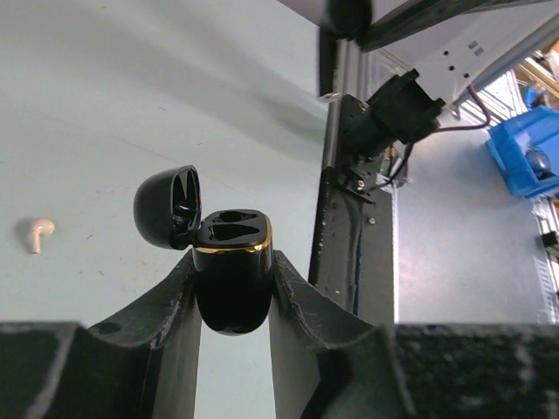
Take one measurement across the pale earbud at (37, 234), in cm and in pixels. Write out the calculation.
Physical size: about 2.6 cm
Edge pixels: (31, 244), (48, 219)
Size in the image = sqrt((48 - 31)^2 + (244 - 219)^2) = 30 px
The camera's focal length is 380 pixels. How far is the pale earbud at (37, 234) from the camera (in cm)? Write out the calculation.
Distance from the camera = focal length * physical size / size in the image = 380 * 2.6 / 30 = 32.9 cm
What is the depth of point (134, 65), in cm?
47.0
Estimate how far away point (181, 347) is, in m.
0.09
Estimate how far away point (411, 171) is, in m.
0.63
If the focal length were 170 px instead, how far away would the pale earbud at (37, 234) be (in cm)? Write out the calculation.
Distance from the camera = focal length * physical size / size in the image = 170 * 2.6 / 30 = 14.7 cm
